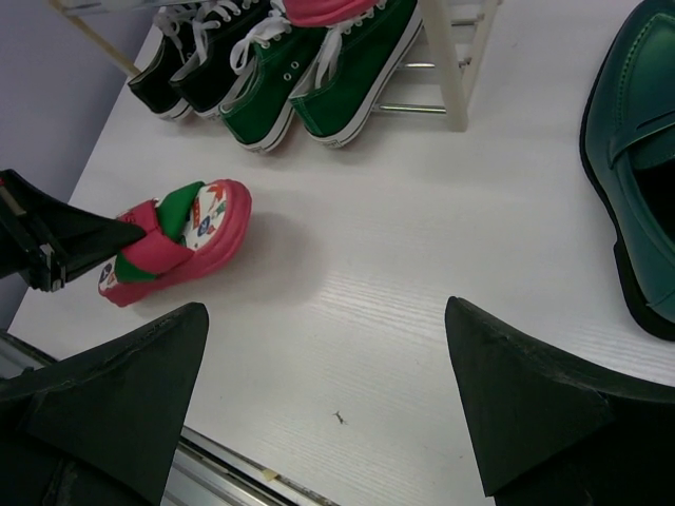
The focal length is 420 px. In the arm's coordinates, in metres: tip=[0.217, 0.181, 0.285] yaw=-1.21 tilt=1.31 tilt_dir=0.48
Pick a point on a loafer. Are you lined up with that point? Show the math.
Loafer: pixel (627, 142)
Going straight down, the gripper lands at: (451, 387)
Gap right in the picture ≈ 0.163 m
Gap up in the picture ≈ 0.163 m
Picture right, in the arm's axes = (cos(yaw), sin(yaw)) = (cos(-1.21), sin(-1.21)) = (0.353, -0.936)
Picture up, in the arm's axes = (-sin(yaw), cos(yaw)) = (0.936, 0.353)
Move = gap right × picture right + gap up × picture up = 0.163 × (0.353, -0.936) + 0.163 × (0.936, 0.353) = (0.210, -0.095) m
Goal = tip + move = (0.217, 0.181) + (0.210, -0.095) = (0.427, 0.086) m
Length of the move = √(0.210² + (-0.095)²) = 0.230 m
Lined up (within 0.02 m)? 0.230 ≥ 0.02, so no
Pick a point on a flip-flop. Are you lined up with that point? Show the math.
Flip-flop: pixel (195, 229)
Going straight down, the gripper lands at: (451, 387)
Gap right in the picture ≈ -0.218 m
Gap up in the picture ≈ 0.152 m
Picture right, in the arm's axes = (cos(yaw), sin(yaw)) = (cos(-1.21), sin(-1.21)) = (0.353, -0.936)
Picture up, in the arm's axes = (-sin(yaw), cos(yaw)) = (0.936, 0.353)
Move = gap right × picture right + gap up × picture up = -0.218 × (0.353, -0.936) + 0.152 × (0.936, 0.353) = (0.065, 0.258) m
Goal = tip + move = (0.217, 0.181) + (0.065, 0.258) = (0.282, 0.439) m
Length of the move = √(0.065² + 0.258²) = 0.266 m
Lined up (within 0.02 m)? 0.266 ≥ 0.02, so no
